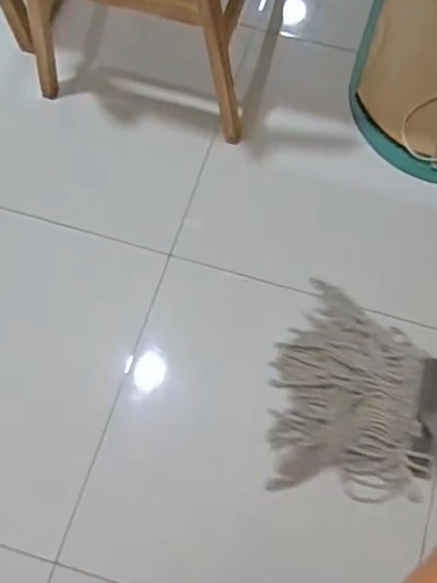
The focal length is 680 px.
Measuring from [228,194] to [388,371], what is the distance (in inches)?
20.47

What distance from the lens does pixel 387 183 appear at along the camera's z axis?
4.735 feet

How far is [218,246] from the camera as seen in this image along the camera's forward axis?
144.4 centimetres

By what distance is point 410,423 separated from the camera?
120.5 centimetres

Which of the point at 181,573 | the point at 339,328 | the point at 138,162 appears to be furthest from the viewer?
the point at 138,162

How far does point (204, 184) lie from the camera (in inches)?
57.85

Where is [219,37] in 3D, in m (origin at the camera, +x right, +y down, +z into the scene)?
(0.003, -0.468, 1.242)

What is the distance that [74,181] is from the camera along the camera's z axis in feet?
4.862

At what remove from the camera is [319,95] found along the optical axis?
1514 millimetres

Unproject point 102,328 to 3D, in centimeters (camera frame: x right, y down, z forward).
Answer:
(-25.5, 8.1, 152.4)

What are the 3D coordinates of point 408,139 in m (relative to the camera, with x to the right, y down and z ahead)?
(0.413, -0.330, 1.445)

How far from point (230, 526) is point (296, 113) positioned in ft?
2.880

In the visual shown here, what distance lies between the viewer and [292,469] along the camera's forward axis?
3.990 ft

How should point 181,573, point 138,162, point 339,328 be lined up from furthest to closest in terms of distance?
1. point 138,162
2. point 339,328
3. point 181,573

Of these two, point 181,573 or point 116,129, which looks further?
point 116,129

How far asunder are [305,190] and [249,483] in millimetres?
638

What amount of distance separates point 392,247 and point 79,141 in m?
0.721

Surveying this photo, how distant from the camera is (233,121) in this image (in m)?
1.448

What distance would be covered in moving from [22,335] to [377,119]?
0.925 meters

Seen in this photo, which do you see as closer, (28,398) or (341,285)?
(341,285)

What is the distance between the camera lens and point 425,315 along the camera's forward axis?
134.0cm

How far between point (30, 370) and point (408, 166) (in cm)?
96.2
